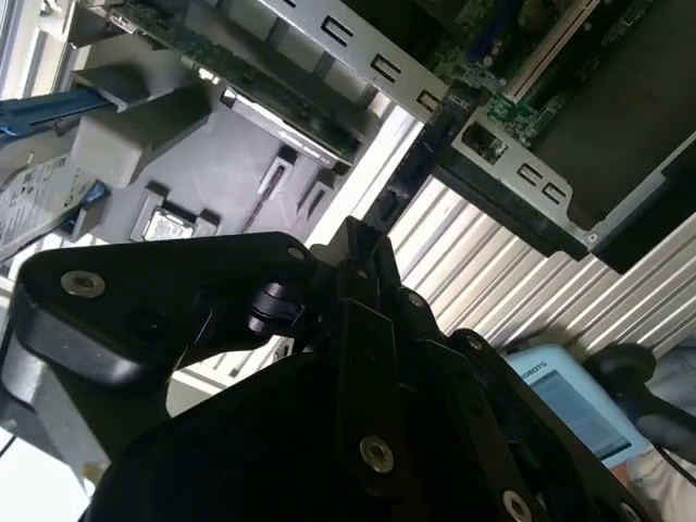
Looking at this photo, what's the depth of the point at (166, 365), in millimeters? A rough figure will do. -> 68
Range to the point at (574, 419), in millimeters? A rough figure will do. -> 457
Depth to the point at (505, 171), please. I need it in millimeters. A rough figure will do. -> 181
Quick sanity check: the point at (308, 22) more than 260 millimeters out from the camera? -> nope
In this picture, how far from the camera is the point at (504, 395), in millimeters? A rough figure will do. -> 102
